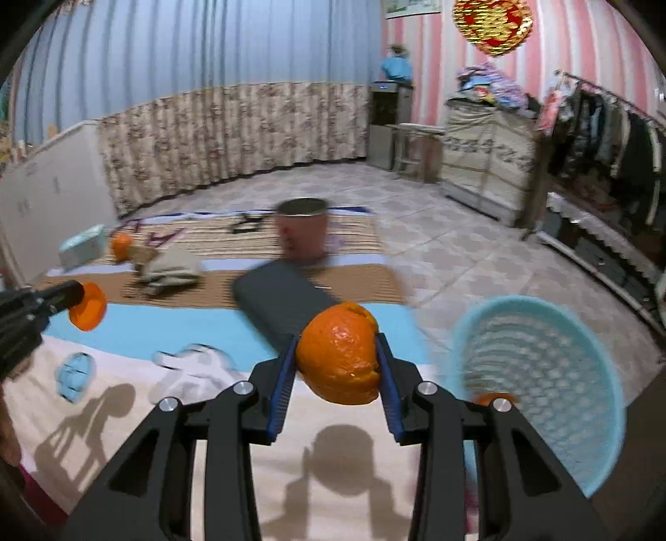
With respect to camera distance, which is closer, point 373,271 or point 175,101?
point 373,271

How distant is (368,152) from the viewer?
277.6 cm

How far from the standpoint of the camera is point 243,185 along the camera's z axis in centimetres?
215.2

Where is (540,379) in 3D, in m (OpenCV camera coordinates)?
(0.301, 0.155, 0.260)

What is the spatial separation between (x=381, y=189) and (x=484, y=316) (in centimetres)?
200.8

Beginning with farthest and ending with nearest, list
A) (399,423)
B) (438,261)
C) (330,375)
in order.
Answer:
(438,261), (330,375), (399,423)

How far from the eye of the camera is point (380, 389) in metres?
0.096

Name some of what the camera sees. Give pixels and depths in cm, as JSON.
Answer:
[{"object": "mat", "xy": [125, 333], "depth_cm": 22.2}, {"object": "dark case", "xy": [275, 304], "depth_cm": 25.5}, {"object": "tiled floor", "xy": [458, 250], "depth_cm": 132.9}]

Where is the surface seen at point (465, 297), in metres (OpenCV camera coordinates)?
(0.571, 0.105, 1.012)

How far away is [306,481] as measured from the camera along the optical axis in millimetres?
132

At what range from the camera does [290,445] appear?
155 millimetres

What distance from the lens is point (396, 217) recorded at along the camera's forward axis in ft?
5.317

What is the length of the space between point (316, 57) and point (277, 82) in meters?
0.516

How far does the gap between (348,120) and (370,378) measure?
3026mm

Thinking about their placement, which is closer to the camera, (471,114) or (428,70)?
(471,114)

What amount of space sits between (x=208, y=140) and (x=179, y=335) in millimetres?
2308

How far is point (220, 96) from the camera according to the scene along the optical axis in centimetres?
171.5

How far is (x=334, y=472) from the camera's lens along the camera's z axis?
0.139m
